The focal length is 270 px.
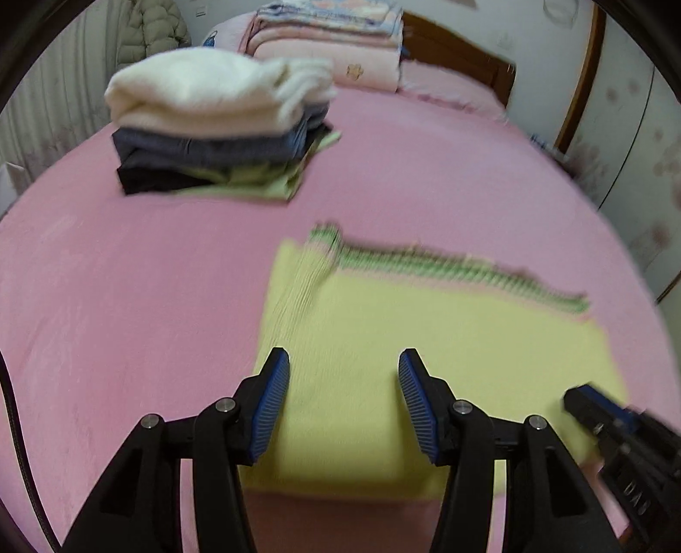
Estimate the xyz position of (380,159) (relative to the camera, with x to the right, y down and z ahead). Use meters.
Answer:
(0.063, -0.184, 0.390)

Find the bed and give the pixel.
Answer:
(428, 168)

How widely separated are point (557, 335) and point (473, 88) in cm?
148.3

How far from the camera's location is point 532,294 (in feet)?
0.697

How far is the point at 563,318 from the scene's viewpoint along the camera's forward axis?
0.648 ft

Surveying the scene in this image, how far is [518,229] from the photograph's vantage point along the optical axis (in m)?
0.325

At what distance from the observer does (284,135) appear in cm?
23.8

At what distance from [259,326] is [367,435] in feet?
0.321

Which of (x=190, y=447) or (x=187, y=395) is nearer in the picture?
(x=190, y=447)

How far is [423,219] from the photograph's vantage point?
29.4cm

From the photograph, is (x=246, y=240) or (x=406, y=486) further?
(x=246, y=240)

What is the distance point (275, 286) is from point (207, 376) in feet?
0.247

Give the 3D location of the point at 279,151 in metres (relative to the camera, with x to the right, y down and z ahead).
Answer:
(-0.063, -0.130, 0.250)

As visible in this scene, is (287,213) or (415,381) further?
(287,213)

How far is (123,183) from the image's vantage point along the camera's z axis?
0.262 metres

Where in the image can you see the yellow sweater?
(428, 363)

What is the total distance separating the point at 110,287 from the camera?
0.564 ft

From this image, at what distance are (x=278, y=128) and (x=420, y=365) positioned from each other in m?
0.238

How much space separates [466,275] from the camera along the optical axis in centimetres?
21.6
